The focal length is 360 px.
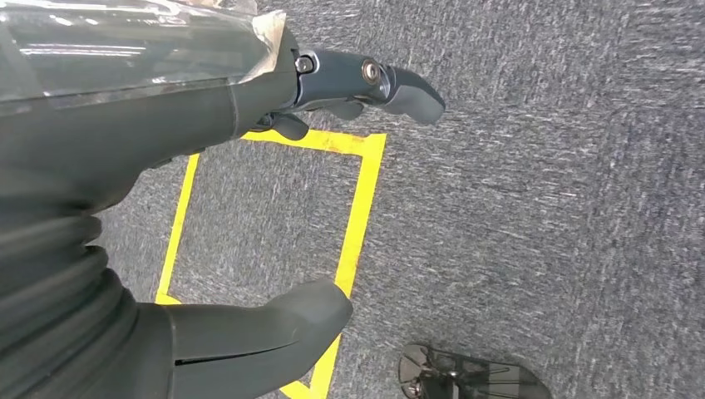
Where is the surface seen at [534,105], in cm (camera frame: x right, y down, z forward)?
(21.4, -11.4, 42.1)

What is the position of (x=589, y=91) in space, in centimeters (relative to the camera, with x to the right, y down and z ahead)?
(26.6, -12.5, 40.0)

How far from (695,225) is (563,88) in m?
0.190

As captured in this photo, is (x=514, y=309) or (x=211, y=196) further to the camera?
(x=211, y=196)

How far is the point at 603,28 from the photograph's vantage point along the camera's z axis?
15.80 inches

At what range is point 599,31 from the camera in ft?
1.321

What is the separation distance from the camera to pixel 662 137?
1.208 feet

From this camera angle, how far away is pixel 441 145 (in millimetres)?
460

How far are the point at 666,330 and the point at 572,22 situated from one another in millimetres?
346

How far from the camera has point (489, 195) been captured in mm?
429

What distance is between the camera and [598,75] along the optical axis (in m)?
0.398

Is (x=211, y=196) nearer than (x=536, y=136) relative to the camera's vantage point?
No

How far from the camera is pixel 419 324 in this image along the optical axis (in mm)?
443

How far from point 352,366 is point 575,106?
0.416 m

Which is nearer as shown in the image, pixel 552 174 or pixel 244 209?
pixel 552 174

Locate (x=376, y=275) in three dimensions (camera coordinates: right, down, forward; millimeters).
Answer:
(31, 96, 473)

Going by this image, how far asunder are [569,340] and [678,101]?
0.891 feet

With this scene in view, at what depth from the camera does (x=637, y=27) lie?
388 millimetres

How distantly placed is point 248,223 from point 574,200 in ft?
1.463

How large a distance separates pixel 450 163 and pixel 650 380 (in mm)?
299

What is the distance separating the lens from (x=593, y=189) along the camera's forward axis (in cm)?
38.7
